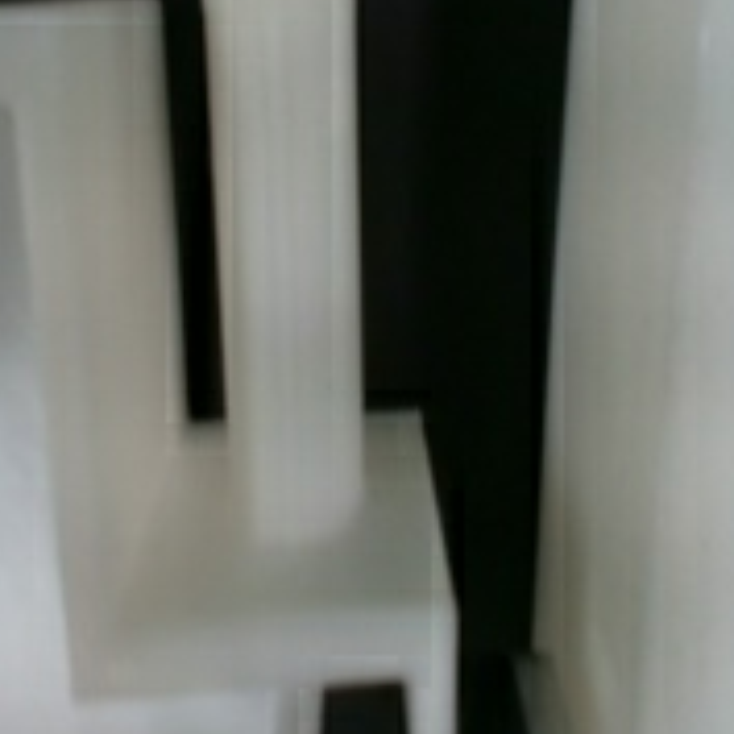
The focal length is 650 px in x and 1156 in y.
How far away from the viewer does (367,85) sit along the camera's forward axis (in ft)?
0.25

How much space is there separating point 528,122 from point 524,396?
2.0 centimetres

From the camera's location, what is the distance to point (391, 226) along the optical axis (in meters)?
0.08

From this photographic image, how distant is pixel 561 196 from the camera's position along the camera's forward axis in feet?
0.26

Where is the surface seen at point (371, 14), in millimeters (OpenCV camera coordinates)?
(0, -23, 76)

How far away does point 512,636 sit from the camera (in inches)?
3.55

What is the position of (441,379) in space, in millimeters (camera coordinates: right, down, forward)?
(10, 1, 83)

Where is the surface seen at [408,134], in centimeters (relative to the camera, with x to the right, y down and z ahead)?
(0.5, -1.6, 7.8)

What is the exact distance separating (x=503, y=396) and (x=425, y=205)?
18 mm

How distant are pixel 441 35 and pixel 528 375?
2.7cm

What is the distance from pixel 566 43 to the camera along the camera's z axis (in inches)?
3.04

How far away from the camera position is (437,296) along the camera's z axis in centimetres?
8.1

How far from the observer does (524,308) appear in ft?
0.27

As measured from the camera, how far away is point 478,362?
0.08 meters

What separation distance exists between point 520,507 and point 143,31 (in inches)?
2.23

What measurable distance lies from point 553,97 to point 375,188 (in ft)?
0.07

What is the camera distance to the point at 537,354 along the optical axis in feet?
0.27
